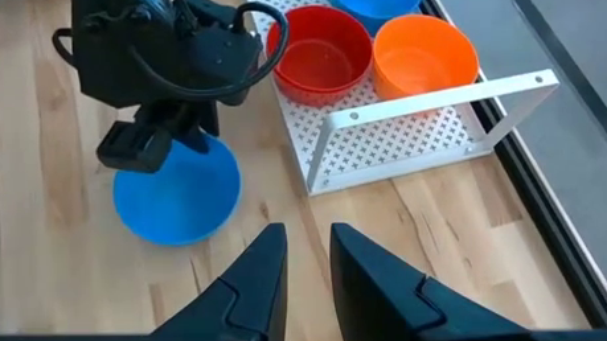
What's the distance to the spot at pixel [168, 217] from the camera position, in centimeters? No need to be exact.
42 cm
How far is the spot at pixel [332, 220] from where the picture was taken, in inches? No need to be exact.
18 in
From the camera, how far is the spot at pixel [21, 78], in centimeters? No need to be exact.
48 cm
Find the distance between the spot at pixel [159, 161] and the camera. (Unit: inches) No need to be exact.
13 in
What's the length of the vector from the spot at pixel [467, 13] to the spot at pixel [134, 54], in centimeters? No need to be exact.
183 cm
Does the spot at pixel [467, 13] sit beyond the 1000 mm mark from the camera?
yes
